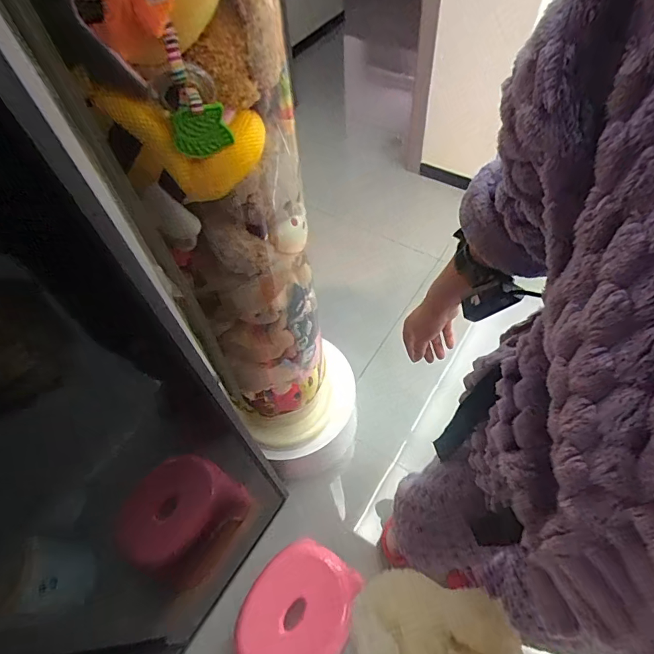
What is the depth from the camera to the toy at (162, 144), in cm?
45.6
